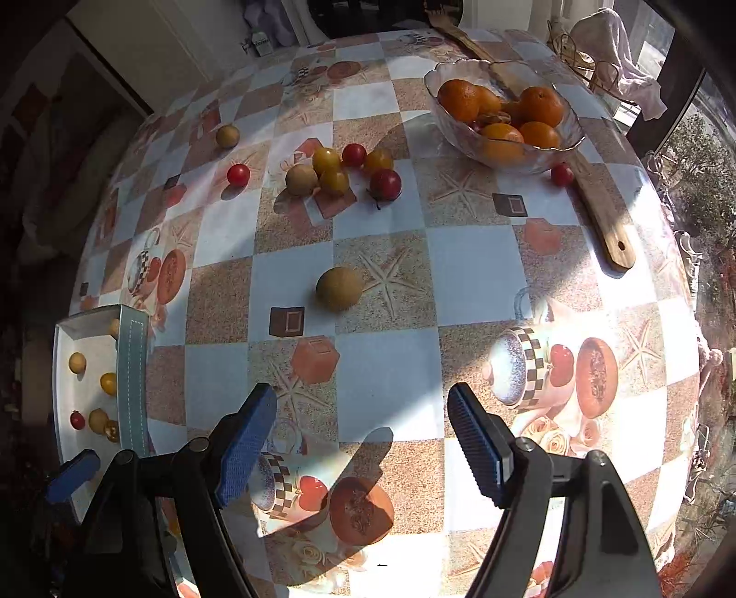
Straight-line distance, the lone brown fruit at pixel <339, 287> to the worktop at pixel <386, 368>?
The Euclidean distance from the lone brown fruit at pixel <339, 287> to the worktop at pixel <386, 368> measures 55 millimetres.
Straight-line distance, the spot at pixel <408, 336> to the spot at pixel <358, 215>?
The Euclidean distance from the spot at pixel <408, 336> to the spot at pixel <358, 215> measures 92 millimetres.
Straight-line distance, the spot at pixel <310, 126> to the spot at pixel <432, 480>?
The Euclidean distance from the spot at pixel <310, 126> to the spot at pixel <432, 480> measures 303 millimetres.
